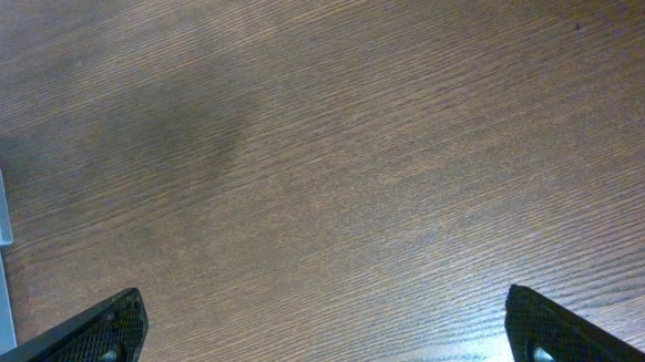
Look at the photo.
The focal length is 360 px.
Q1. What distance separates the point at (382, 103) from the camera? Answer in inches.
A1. Roughly 10.6 inches.

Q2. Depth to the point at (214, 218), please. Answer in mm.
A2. Roughly 261 millimeters.

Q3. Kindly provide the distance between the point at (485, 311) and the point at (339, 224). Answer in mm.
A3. Roughly 116 millimeters.

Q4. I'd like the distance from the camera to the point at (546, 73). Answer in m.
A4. Roughly 0.270 meters.

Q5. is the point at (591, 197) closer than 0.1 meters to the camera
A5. Nope.

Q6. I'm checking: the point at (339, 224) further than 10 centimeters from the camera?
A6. Yep.

